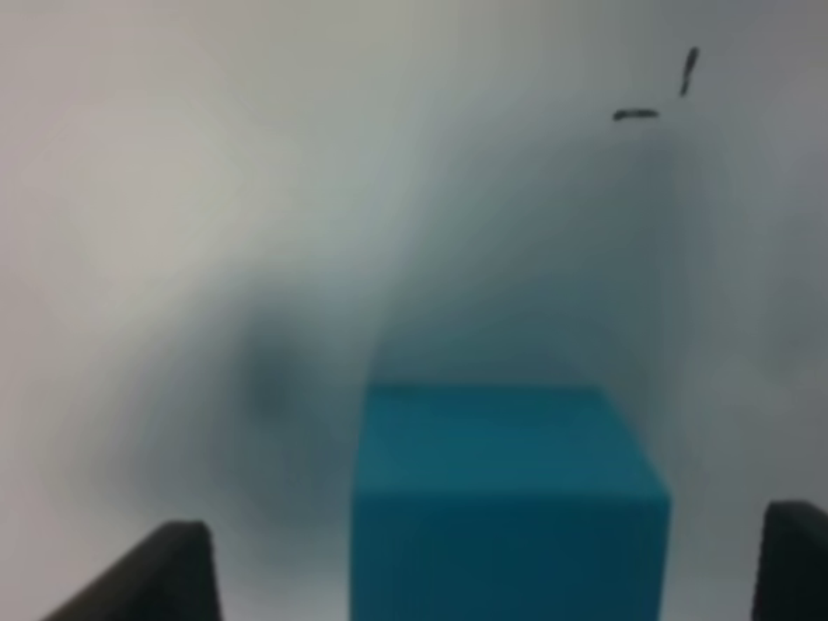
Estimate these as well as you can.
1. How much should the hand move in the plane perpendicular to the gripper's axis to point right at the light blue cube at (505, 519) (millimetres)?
right 3 mm, up 13 mm
